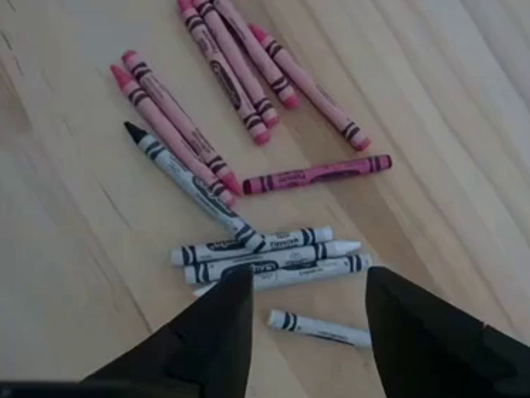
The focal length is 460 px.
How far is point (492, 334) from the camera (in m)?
0.070
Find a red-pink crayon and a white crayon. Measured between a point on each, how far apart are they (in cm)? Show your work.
Red-pink crayon: at (353, 134), depth ≈ 24.9 cm
White crayon: at (273, 260), depth ≈ 22.9 cm
Gap in the image plane ≈ 7.8 cm
Depth gap = 24.9 − 22.9 = 2.0 cm
Straight-line distance = √(gap in the image plane² + depth gap²) = √(7.8² + 2.0²) = 8.1 cm
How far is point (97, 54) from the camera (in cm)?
23.4
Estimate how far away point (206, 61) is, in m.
0.245
